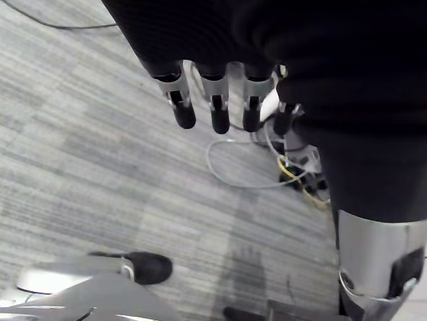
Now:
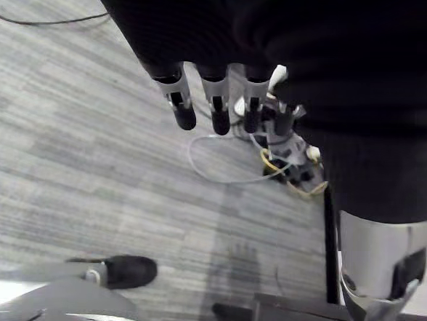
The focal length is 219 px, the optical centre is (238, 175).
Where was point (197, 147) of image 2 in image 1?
[216, 151]
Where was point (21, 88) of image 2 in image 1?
[54, 88]
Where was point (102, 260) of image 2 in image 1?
[122, 256]
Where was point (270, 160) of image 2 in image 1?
[286, 167]
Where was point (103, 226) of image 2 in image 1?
[124, 223]
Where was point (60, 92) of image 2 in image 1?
[91, 93]
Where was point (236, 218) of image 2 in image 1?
[250, 223]
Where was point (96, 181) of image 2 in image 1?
[120, 179]
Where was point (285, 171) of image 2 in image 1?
[301, 178]
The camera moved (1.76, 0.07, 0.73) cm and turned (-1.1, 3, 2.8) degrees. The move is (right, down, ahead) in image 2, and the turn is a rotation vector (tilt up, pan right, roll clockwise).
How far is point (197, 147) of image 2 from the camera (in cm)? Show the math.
Same point in image 1: (216, 151)
Lens distortion: small
Without the rotation = (216, 151) rotated by (1.1, -3, -2.8) degrees = (203, 148)
Disparity in x = 203 − 197 = 6 px, too small to triangulate
Depth by eye ≈ 76.1 cm
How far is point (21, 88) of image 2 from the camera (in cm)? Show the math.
Same point in image 1: (54, 88)
Lens distortion: small
Without the rotation = (54, 88) rotated by (1.1, -3, -2.8) degrees = (28, 89)
Disparity in x = 28 − 21 = 7 px, too small to triangulate
Depth by eye ≈ 54.7 cm
